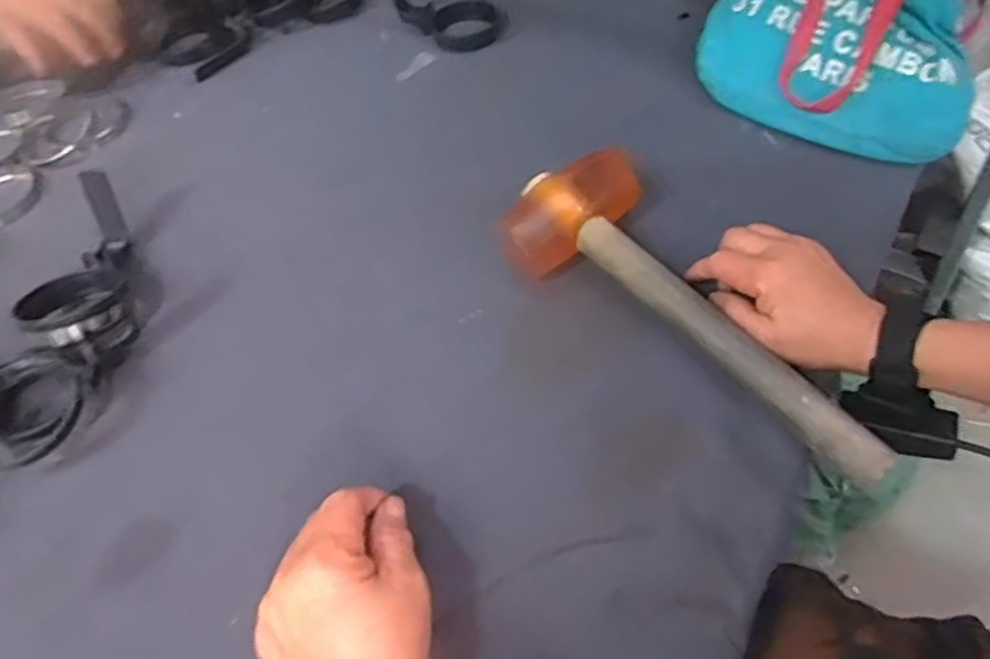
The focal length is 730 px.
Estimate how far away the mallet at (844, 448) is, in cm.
47.8
